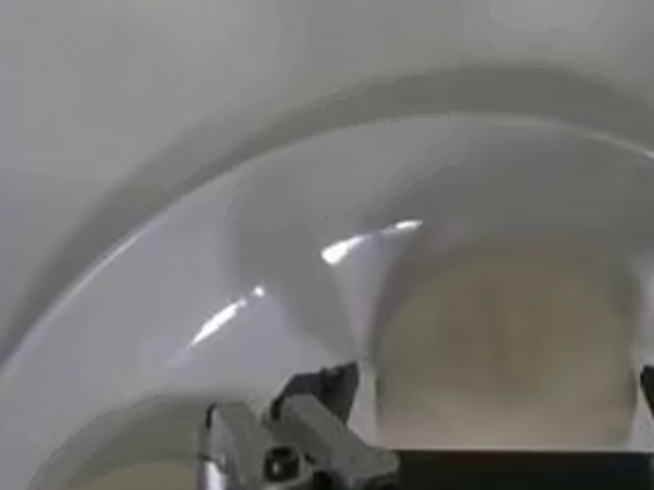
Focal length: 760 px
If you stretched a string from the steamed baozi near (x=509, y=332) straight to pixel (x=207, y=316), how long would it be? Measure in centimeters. 9.1
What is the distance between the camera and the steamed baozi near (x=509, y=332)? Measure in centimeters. 22.8
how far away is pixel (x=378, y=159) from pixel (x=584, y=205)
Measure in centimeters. 6.5
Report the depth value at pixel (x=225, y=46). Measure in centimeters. 25.3
